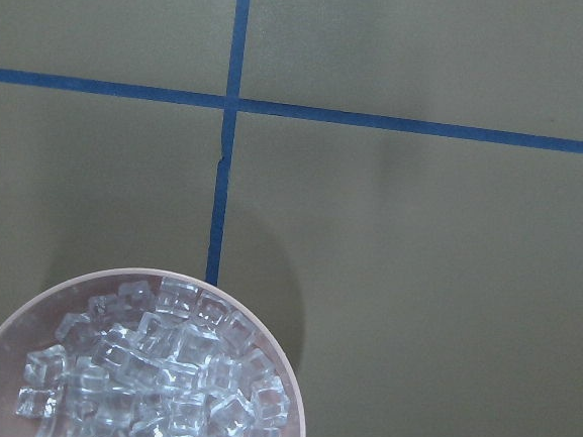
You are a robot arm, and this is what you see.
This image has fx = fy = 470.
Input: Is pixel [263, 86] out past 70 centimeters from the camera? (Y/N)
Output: N
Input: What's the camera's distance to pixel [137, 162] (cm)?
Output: Around 37 centimeters
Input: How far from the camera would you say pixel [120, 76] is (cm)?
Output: Around 36 centimeters
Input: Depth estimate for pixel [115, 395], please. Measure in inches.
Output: Around 12 inches
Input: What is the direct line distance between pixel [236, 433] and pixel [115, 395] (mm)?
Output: Around 85 millimeters
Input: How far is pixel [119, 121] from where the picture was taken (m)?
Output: Around 0.36 meters
